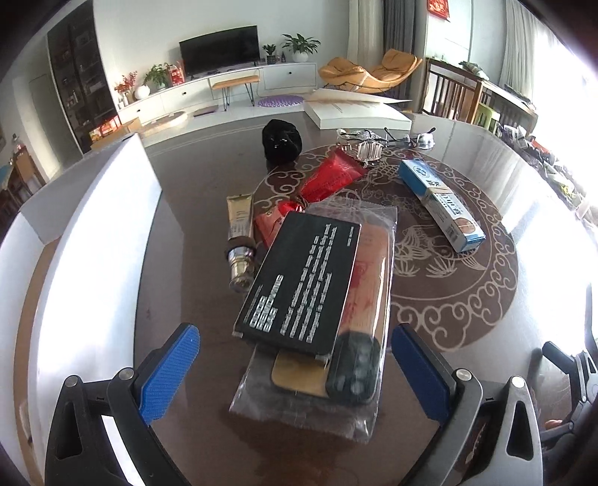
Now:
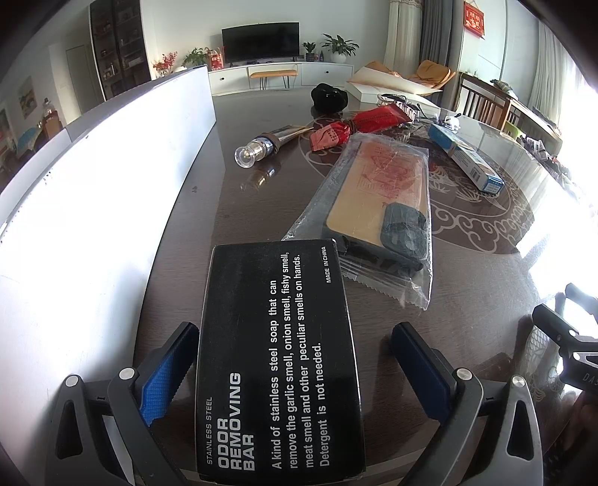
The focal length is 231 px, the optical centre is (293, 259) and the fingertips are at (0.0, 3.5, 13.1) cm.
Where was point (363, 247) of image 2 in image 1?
[308, 398]
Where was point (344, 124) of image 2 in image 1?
[294, 204]
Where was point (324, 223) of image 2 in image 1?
[270, 377]
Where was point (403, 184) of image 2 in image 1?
[359, 294]
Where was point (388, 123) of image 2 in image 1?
[343, 184]
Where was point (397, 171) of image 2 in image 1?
[353, 271]
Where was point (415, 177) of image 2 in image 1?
[376, 276]
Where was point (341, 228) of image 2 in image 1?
[286, 381]
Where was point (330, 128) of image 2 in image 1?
[281, 216]
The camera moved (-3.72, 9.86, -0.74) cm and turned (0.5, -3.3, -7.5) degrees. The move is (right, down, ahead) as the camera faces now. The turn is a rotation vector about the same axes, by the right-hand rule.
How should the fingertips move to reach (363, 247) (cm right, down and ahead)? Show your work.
Match in image 1: (308, 398)
Lens distortion: too large to triangulate
Estimated depth ≈ 13.6 cm
Right of the camera ≈ 4.3 cm
Down from the camera ≈ -0.7 cm
From the fingertips = (right, down, depth) - fingertips = (4.3, -0.7, 13.6) - (0.0, 3.5, 13.1) = (4.3, -4.2, 0.5) cm
Between the fingers? no
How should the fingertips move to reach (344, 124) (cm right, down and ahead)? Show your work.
Match in image 1: (294, 204)
Lens distortion: too large to triangulate
Estimated depth ≈ 21.6 cm
Right of the camera ≈ 5.6 cm
Down from the camera ≈ -14.6 cm
From the fingertips = (right, down, depth) - fingertips = (5.6, -14.6, 21.6) - (0.0, 3.5, 13.1) = (5.6, -18.1, 8.5) cm
Between the fingers? no
